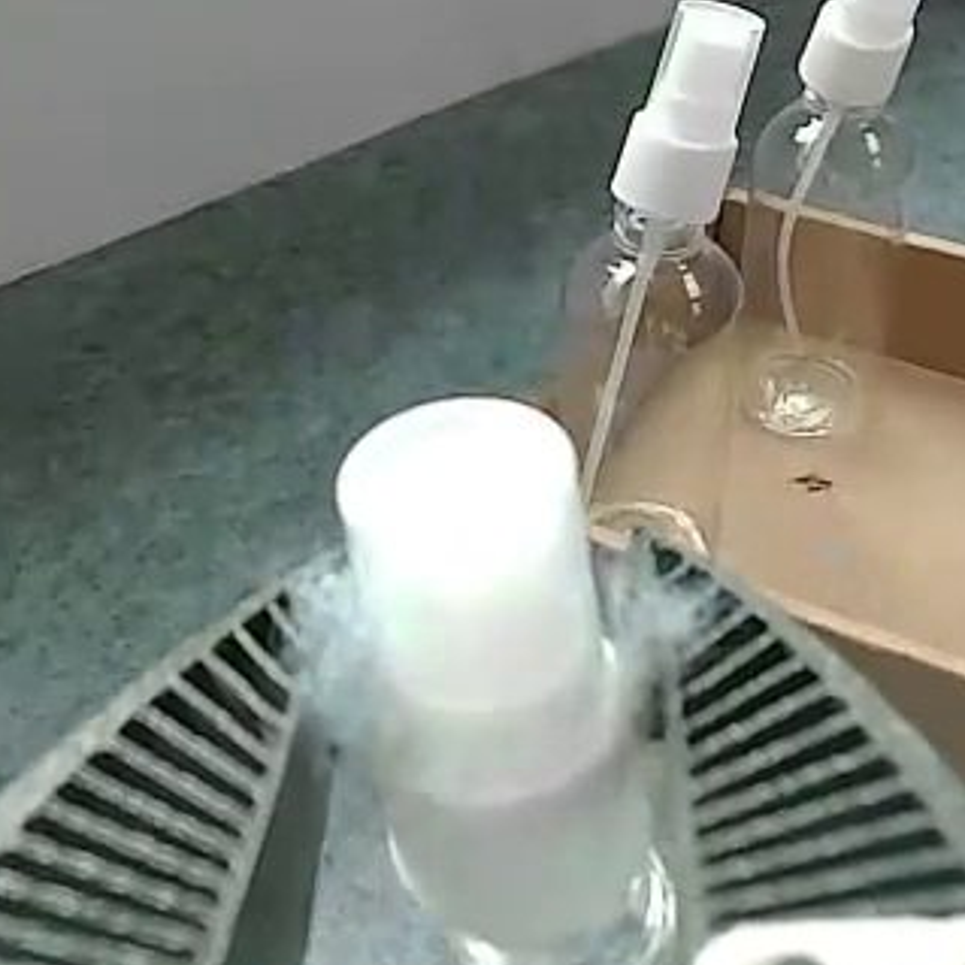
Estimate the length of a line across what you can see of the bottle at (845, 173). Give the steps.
True size ≈ 3.8 cm
Endpoints: (755, 161), (904, 181)
Size in the image = √((904 − 755)² + (181 − 161)²) = 150 px
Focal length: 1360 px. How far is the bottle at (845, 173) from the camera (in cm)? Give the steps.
Depth = focal length × true size ÷ size in the image = 1360 × 3.8 ÷ 150 = 34.5 cm
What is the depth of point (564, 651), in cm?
10.4
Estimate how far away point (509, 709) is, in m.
0.10
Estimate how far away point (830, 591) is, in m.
0.35
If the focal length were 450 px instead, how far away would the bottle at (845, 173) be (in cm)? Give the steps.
Depth = focal length × true size ÷ size in the image = 450 × 3.8 ÷ 150 = 11.4 cm
